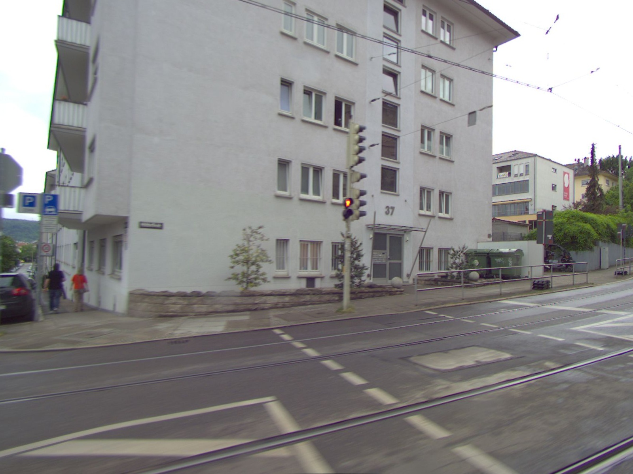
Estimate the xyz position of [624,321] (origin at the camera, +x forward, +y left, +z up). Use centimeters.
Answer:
(816, -674, -178)

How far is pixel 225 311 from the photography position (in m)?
10.4

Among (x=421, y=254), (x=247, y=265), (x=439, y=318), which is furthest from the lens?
(x=421, y=254)

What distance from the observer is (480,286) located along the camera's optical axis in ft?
50.5

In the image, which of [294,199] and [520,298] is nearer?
[520,298]

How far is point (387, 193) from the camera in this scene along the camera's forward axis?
55.2 ft

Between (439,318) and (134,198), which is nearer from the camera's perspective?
(439,318)

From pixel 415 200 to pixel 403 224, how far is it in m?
1.34

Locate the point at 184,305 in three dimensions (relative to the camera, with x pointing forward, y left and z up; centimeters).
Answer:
(1022, 338, -170)

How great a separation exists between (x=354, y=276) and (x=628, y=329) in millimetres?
9511

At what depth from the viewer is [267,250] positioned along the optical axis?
13.5 meters

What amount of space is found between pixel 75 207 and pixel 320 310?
9.42 m

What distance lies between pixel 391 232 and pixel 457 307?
6.58 meters

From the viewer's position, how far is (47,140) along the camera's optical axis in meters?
49.5

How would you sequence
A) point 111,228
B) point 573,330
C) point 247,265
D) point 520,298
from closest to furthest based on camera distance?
point 573,330
point 247,265
point 520,298
point 111,228

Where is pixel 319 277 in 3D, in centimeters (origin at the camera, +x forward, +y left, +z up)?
(1472, -12, -149)

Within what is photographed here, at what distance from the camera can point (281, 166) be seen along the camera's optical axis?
14157 millimetres

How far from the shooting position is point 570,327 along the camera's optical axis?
7.63 meters

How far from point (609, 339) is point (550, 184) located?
7210cm

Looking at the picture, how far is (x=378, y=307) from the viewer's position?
10769 millimetres

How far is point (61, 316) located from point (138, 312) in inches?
110

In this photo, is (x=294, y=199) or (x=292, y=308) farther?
(x=294, y=199)

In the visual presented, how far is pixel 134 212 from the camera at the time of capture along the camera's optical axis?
36.5ft
